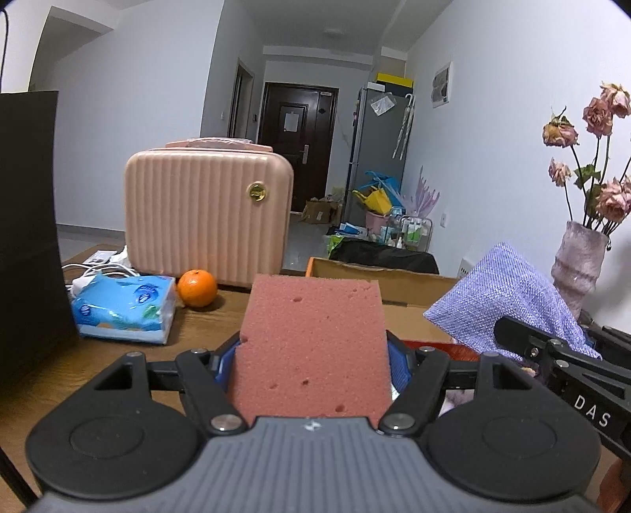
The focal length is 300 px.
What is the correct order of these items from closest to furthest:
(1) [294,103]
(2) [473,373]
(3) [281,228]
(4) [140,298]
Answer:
(2) [473,373]
(4) [140,298]
(3) [281,228]
(1) [294,103]

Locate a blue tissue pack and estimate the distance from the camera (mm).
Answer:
[124, 308], 317 mm

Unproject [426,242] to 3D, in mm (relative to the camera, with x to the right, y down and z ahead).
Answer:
(812, -160, 2033)

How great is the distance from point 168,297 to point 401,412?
387mm

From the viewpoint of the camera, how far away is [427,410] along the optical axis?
0.211 feet

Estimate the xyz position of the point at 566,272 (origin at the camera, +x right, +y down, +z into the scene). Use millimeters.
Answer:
(582, 18, 495)

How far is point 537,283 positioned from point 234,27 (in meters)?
3.503

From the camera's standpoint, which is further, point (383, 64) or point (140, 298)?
point (383, 64)

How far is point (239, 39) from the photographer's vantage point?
8.462ft

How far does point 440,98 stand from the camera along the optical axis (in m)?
1.891

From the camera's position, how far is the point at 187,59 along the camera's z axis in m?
2.086

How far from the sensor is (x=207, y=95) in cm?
229.2

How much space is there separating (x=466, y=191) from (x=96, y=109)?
351.4 cm

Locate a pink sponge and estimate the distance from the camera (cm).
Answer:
[311,339], 12.7 cm

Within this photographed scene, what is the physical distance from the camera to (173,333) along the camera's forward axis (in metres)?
0.369

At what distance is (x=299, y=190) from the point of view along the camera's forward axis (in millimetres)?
4753

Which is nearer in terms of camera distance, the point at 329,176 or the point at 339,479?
the point at 339,479

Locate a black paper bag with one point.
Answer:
[27, 221]

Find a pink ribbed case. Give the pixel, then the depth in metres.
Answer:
[207,209], 0.455 metres

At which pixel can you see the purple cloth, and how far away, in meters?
[508, 300], 0.163 meters

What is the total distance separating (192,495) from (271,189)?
0.440 meters

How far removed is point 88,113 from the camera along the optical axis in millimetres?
2191
